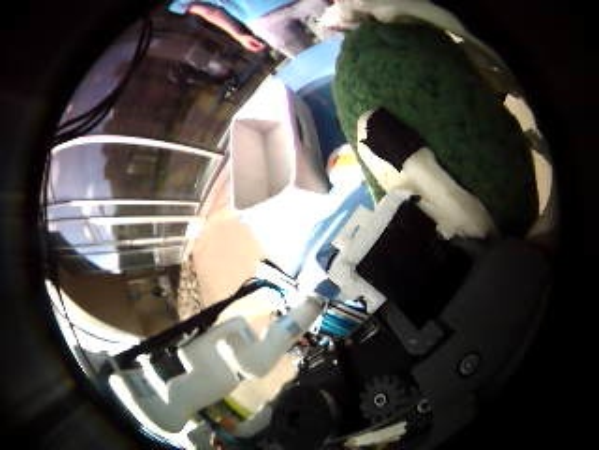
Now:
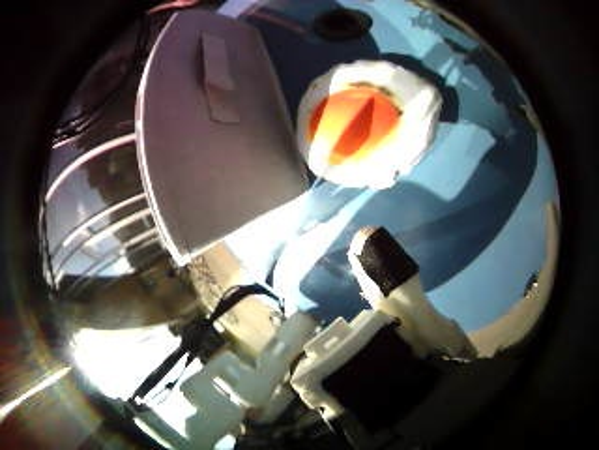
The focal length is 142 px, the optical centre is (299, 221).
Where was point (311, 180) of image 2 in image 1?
[328, 190]
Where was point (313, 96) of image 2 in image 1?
[334, 154]
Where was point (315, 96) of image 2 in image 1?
[334, 154]
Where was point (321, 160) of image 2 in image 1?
[334, 175]
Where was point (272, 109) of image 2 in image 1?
[316, 157]
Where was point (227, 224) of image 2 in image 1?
[304, 185]
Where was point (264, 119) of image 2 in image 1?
[314, 160]
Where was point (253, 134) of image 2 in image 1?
[311, 163]
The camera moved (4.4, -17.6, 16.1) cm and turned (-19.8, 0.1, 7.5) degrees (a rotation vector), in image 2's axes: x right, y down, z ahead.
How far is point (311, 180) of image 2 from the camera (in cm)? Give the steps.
In image 1: (328, 190)
Lens distortion: small
With the camera's turn undone = (328, 190) rotated by (19.8, -0.1, -7.5) degrees = (324, 128)
Disparity in y = 128 - 180 = -52 px
Pixels from centre = 128 - 221 = -93 px
Depth = (focal length * move down - pixels from centre * move ahead) / disparity = (142 * (-17.6) - (-93) * 16.1) / (-52) = (-2499.2 - (-1497.3)) / (-52) = -1001.9 / (-52) = 19.3 cm
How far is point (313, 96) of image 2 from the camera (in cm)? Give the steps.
In image 1: (334, 154)
Lens distortion: too large to triangulate
Estimated depth ≈ 8.4 cm
